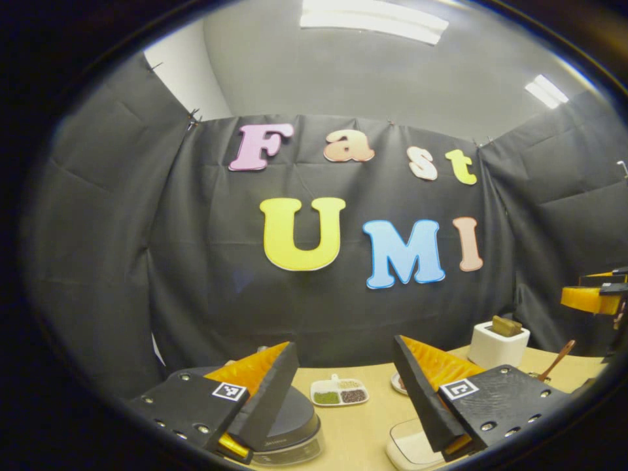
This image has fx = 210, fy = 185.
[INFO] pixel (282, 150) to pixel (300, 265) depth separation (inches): 6.8
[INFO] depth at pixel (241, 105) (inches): 91.3
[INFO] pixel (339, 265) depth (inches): 32.2
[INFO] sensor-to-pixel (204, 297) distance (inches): 28.3
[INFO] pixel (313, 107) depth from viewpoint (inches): 91.0
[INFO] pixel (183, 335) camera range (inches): 25.6
